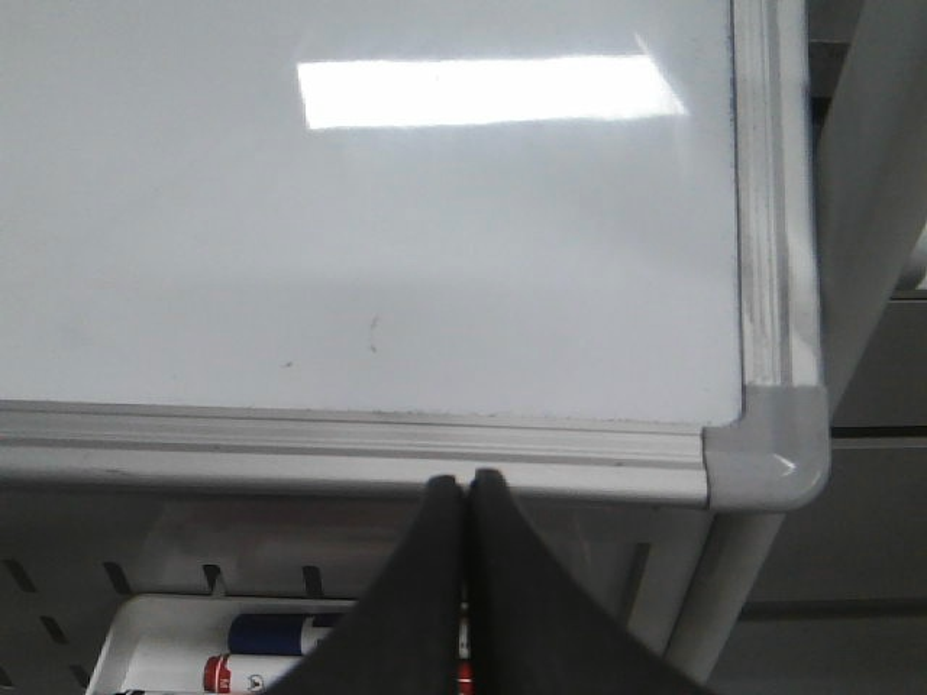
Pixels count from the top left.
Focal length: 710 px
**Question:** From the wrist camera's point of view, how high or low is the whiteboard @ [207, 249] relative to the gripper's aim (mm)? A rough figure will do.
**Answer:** Approximately 23 mm up.

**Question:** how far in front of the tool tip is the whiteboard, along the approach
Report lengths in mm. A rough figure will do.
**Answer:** 96 mm ahead.

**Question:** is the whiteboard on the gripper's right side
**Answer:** No

